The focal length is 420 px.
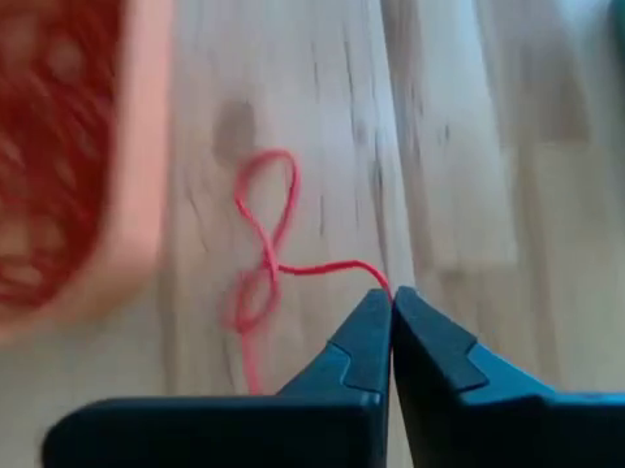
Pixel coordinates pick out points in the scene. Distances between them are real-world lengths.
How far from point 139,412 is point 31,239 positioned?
0.147 metres

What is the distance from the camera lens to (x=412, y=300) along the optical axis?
9.4 centimetres

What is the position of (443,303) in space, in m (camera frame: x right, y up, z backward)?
(0.050, -0.027, -0.158)

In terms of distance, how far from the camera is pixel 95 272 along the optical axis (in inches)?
3.92

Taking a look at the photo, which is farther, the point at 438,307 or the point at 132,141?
the point at 438,307

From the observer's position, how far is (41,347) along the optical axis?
153 millimetres

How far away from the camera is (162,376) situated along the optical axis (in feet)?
0.497

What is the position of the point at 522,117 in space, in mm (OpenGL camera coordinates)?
(91, 51, -175)

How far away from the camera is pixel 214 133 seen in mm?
171

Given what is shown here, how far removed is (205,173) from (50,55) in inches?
2.91

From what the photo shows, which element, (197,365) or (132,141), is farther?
(197,365)

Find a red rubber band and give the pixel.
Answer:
(262, 267)

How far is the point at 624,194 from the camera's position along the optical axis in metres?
0.169

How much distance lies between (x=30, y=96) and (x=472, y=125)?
0.172 meters

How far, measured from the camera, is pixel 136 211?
4.64 inches

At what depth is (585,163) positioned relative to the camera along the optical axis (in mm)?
171

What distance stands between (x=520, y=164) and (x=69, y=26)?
0.188 metres
